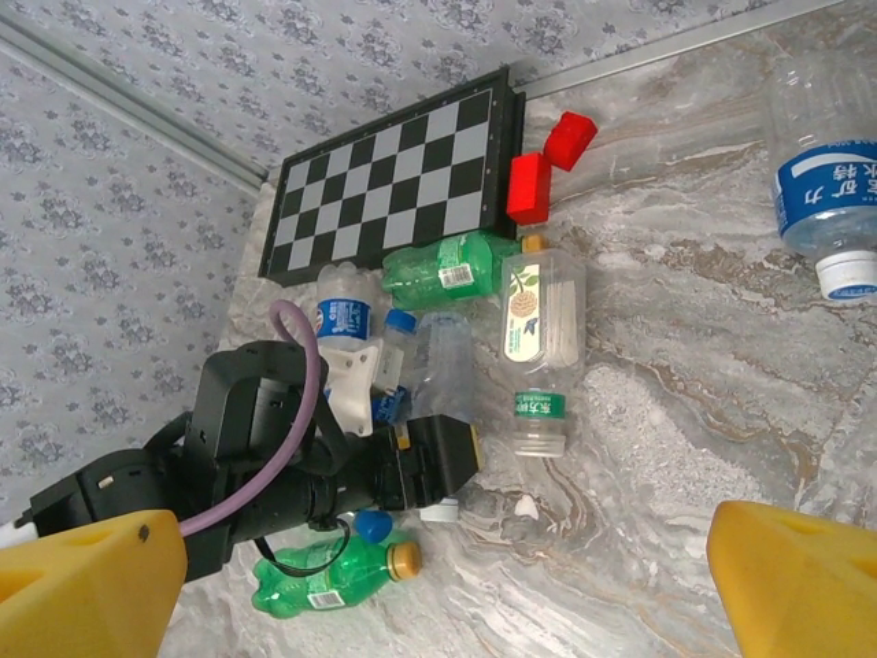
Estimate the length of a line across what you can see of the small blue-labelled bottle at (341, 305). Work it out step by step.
Physical size ≈ 5.7 cm
Edge pixels: (319, 305), (372, 307)
Size in pixels = √((372 − 319)² + (307 − 305)²) = 53 px
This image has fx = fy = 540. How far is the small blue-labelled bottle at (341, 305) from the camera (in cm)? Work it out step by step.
Distance from the camera = focal length × physical size / size in pixels = 540 × 5.7 / 53 = 58.1 cm
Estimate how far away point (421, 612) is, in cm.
46.5
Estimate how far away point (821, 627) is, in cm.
6.8
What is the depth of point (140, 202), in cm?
75.7
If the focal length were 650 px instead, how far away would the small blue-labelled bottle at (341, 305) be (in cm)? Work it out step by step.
Distance from the camera = focal length × physical size / size in pixels = 650 × 5.7 / 53 = 69.9 cm
